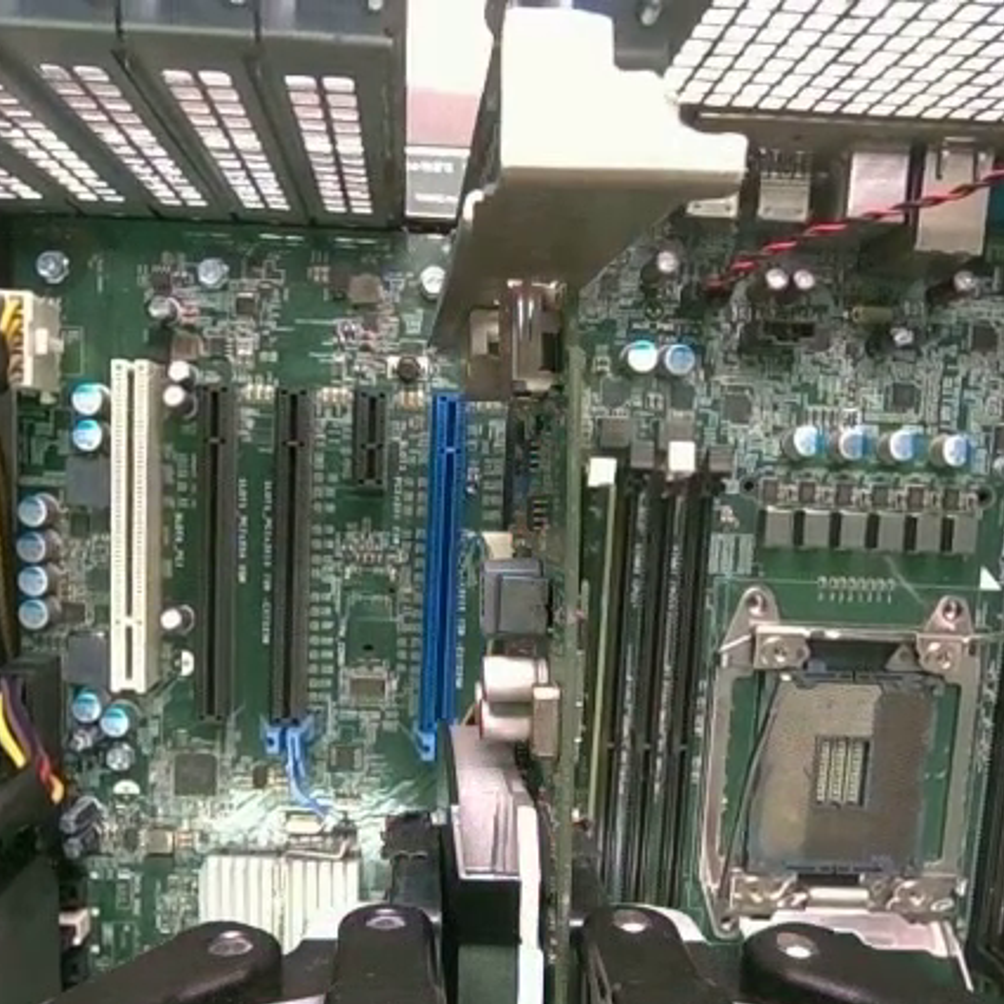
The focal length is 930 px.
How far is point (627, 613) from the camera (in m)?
0.255
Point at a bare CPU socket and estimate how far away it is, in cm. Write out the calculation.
Location: (849, 768)
Opposite edges: (710, 754), (972, 767)
Apparent size = sqrt((972 - 710)^2 + (767 - 754)^2) = 262 px
True size: about 7.7 cm
Distance = focal length * true size / apparent size = 930 * 7.7 / 262 = 27.3 cm
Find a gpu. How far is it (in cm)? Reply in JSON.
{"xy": [492, 818], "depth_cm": 12.7}
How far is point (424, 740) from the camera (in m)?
0.249
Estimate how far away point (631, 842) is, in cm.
26.3
